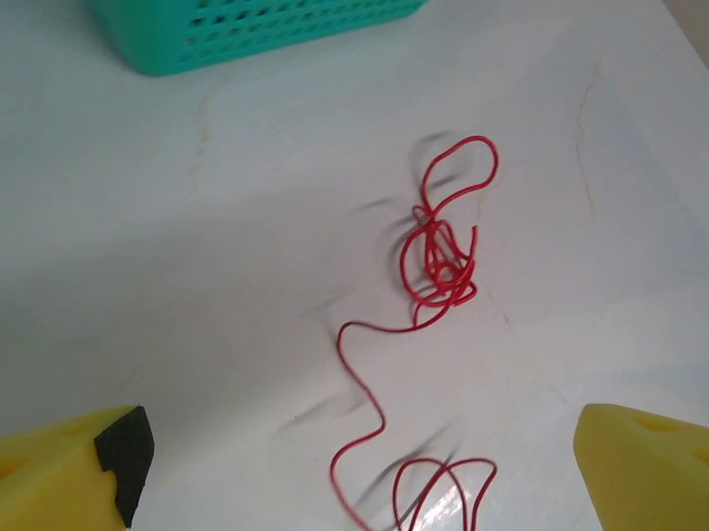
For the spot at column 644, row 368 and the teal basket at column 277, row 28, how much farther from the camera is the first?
About 7.2 cm.
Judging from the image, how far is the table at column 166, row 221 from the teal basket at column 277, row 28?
About 10.8 cm.
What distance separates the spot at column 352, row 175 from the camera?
About 23.7 cm.
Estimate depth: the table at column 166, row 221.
About 18.9 cm.
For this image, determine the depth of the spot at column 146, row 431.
About 9.4 cm.
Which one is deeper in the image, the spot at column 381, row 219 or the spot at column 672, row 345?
The spot at column 672, row 345.
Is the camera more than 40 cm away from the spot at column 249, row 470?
Nope.
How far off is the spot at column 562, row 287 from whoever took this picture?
About 27.5 cm.
